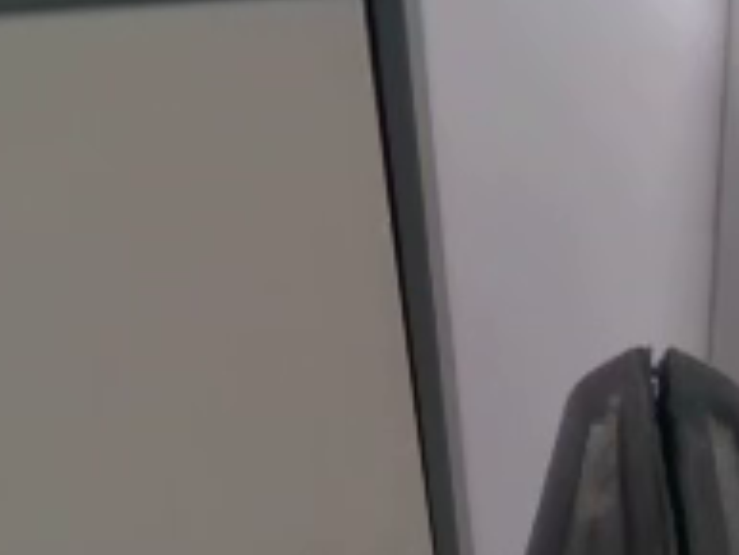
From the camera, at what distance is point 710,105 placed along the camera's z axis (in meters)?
0.661

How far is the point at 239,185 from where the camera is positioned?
1.312ft

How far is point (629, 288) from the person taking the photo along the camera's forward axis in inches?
28.47

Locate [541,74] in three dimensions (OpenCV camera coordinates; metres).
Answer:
(0.091, -0.104, 0.660)

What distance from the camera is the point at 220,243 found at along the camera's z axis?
0.410 meters

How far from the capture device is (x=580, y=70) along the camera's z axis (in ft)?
2.157

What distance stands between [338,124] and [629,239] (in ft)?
1.156

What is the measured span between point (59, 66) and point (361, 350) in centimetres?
12.9

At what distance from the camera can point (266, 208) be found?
0.404m

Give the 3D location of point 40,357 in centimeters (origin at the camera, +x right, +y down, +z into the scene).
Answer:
(-10.7, 2.8, 43.4)

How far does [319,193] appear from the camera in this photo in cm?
40.1

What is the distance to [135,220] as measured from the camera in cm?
40.6

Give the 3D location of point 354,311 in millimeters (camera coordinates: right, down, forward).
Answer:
(-3, 12, 424)

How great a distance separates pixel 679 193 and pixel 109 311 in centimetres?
37.3

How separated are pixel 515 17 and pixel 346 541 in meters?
0.295

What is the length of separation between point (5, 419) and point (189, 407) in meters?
0.062

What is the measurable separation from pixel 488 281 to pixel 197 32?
0.374m

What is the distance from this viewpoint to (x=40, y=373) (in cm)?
43.8
